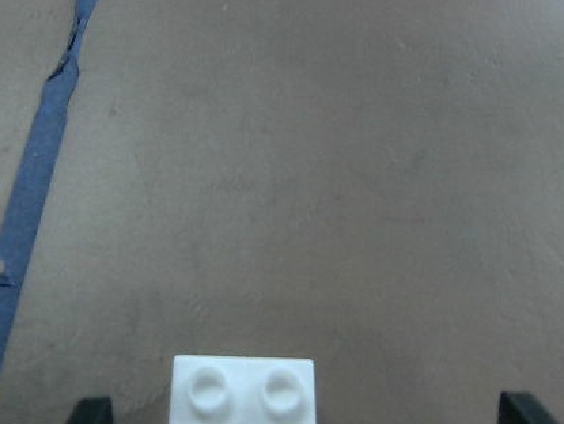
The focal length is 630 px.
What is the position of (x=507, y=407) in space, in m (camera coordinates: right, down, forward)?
(0.050, 0.043, 0.144)

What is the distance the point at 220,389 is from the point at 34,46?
0.132 meters

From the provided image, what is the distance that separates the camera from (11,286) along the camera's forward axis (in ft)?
0.538

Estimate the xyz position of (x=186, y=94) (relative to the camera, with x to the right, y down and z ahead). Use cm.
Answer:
(-3.1, -3.8, 20.0)

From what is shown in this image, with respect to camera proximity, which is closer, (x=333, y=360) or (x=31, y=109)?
(x=333, y=360)

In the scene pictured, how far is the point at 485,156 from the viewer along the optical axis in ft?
0.659

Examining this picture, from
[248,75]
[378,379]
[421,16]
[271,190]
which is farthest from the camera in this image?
[421,16]

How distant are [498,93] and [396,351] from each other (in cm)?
10.0

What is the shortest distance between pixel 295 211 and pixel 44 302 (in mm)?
73

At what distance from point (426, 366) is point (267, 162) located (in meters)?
0.073

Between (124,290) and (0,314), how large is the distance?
0.103ft

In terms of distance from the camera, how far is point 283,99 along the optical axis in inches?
8.00

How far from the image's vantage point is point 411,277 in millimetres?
178

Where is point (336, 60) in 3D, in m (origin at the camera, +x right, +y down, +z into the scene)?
(0.019, -0.052, 0.214)

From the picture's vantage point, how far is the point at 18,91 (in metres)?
0.194

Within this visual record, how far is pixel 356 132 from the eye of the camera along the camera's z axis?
20.0 cm

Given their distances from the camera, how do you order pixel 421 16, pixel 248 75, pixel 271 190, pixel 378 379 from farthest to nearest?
pixel 421 16 > pixel 248 75 > pixel 271 190 > pixel 378 379

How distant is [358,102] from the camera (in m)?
0.206

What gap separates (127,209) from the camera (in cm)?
17.8

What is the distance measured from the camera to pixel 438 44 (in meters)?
0.223

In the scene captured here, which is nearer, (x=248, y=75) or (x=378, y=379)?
(x=378, y=379)

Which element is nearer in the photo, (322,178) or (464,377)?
(464,377)

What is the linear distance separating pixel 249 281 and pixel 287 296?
0.011 m
